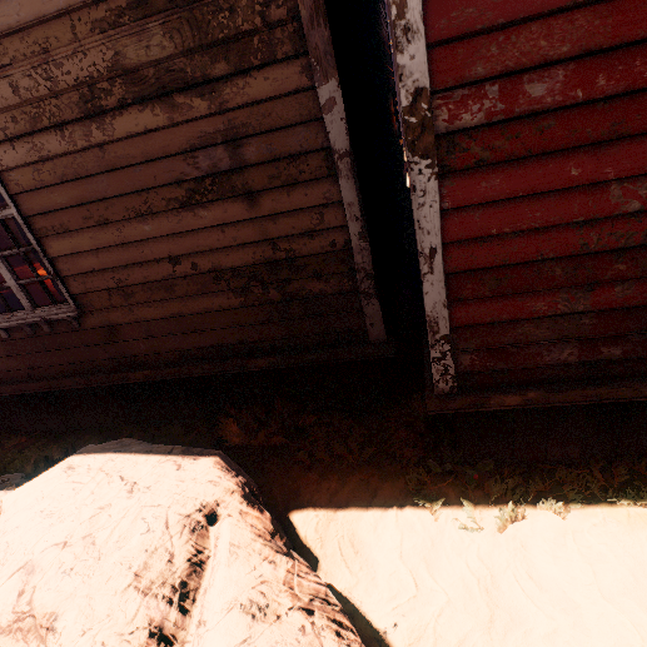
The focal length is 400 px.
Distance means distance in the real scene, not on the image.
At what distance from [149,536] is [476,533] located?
2508mm

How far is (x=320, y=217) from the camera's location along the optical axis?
3652 millimetres

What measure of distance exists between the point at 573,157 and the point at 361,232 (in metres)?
1.74

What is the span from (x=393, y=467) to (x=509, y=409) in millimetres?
1307

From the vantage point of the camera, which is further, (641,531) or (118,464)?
(118,464)

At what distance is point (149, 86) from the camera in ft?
11.2

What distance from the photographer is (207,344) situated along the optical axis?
15.1 ft

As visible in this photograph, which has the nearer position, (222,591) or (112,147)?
(222,591)

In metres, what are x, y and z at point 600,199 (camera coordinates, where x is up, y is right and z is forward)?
(0.73, 1.64, 2.34)

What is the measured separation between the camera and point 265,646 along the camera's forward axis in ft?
6.80

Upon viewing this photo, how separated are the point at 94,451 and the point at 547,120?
4.68m

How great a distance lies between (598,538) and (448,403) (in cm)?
150

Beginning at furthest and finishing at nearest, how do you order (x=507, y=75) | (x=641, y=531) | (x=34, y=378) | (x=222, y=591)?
1. (x=34, y=378)
2. (x=641, y=531)
3. (x=222, y=591)
4. (x=507, y=75)

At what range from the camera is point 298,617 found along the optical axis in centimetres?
229

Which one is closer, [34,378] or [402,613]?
[402,613]

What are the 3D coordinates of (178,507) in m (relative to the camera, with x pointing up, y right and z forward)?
(-1.41, -1.10, 3.04)

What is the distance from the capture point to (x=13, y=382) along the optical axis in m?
5.49

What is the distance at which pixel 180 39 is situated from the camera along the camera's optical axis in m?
3.20

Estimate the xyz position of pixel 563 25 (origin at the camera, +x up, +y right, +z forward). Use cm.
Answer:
(147, 120, 202)

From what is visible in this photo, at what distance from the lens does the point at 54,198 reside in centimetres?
407

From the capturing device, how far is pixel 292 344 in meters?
4.39

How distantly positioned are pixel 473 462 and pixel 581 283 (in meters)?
1.90

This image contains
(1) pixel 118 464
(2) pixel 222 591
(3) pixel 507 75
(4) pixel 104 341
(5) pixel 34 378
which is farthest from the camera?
(5) pixel 34 378
